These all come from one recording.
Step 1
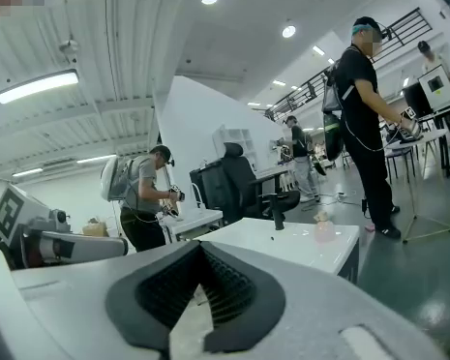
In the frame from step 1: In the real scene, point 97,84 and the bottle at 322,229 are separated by 2.77 metres, point to point.
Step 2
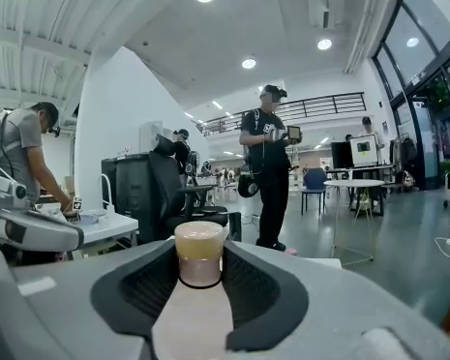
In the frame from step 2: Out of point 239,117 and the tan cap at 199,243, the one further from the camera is point 239,117.
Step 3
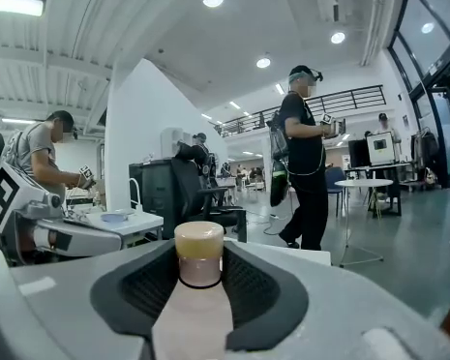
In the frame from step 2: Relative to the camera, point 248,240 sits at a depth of 1.68 metres.
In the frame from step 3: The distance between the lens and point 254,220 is 2.57 metres.
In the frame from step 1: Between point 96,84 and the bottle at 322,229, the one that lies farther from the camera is point 96,84.
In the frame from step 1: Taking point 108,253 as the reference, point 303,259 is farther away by 0.32 metres.
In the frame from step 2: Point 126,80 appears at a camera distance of 1.98 metres.
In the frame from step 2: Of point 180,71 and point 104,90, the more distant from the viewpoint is point 180,71.
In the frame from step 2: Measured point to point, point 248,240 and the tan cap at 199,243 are 1.74 metres apart.
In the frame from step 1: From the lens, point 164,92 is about 1.92 metres away.
